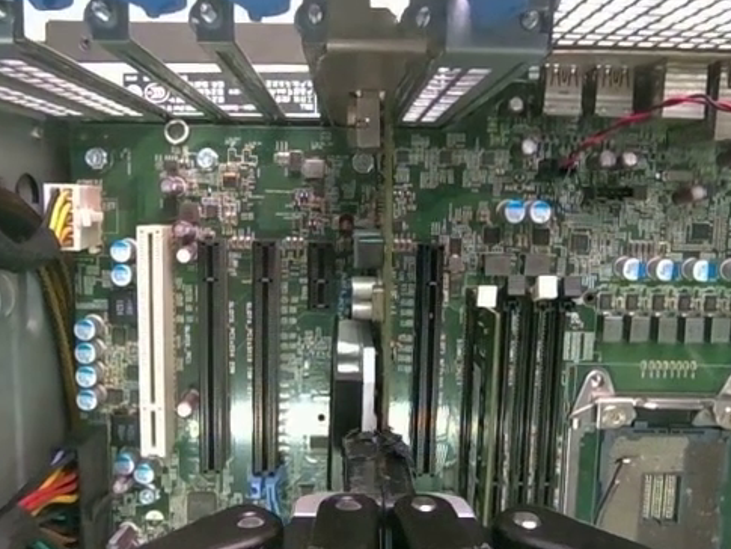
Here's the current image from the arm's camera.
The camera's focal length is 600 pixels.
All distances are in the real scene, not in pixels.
[INFO] the point at [155, 474] distance from the point at [100, 228]: 0.097 metres
[INFO] the point at [697, 166] camera depth: 0.226 metres
[INFO] greater camera distance (the point at [388, 5], the point at [100, 228]): The point at [100, 228]
[INFO] distance from camera to the point at [312, 436]: 0.232 metres
[INFO] the point at [520, 260] depth (from camera): 0.227 metres
[INFO] the point at [155, 474] distance to camera: 0.228 metres
[INFO] the point at [472, 258] camera distance: 0.227 metres
[INFO] d(the point at [520, 260], the point at [697, 166]): 0.075 metres
